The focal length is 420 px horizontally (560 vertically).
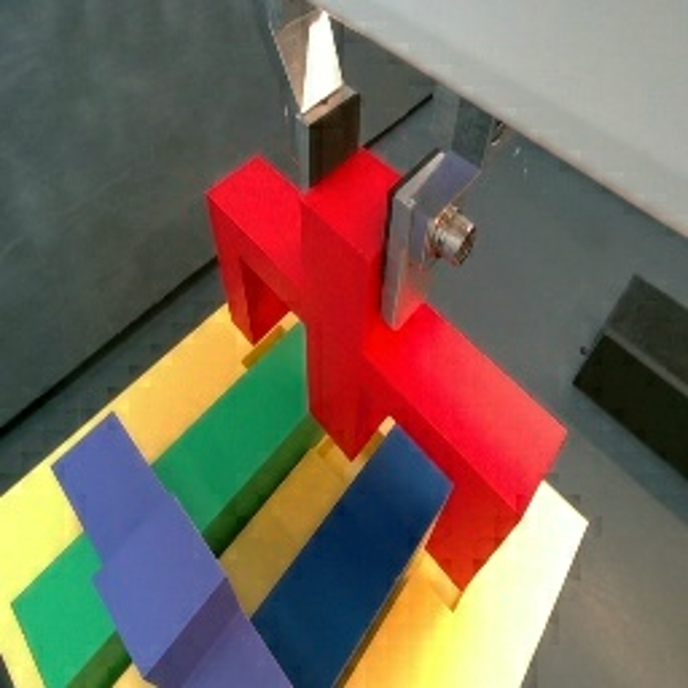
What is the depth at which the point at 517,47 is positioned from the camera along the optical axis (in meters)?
0.063

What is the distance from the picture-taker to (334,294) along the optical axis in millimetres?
145

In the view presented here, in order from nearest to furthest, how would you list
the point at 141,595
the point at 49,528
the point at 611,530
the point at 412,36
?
the point at 412,36
the point at 141,595
the point at 49,528
the point at 611,530

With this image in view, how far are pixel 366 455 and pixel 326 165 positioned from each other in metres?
0.151

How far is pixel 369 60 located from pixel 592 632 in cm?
43.9

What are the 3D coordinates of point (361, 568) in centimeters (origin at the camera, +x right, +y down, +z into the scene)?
(1.1, 7.2, 18.2)

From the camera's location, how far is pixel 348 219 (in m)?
0.131

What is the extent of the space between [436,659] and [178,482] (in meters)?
0.134

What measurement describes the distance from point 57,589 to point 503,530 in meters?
0.175

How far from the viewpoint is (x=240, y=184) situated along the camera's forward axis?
0.189 m

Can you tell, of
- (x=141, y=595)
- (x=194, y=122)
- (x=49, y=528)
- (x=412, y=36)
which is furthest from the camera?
(x=194, y=122)

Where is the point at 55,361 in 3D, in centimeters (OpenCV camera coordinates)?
(-20.3, 0.8, 30.1)

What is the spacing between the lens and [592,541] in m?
0.276

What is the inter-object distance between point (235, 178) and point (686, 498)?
339 millimetres

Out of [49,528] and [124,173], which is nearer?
[49,528]

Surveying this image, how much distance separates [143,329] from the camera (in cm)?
33.8

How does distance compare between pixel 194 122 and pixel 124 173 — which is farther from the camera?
pixel 194 122

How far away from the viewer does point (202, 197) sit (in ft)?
1.184

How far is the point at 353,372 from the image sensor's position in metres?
0.160

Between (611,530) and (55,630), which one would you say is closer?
(55,630)

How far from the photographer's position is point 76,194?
30.7cm

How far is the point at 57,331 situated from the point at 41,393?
0.035 meters

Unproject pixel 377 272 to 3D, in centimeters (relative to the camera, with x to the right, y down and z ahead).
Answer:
(1.3, -1.7, 13.1)
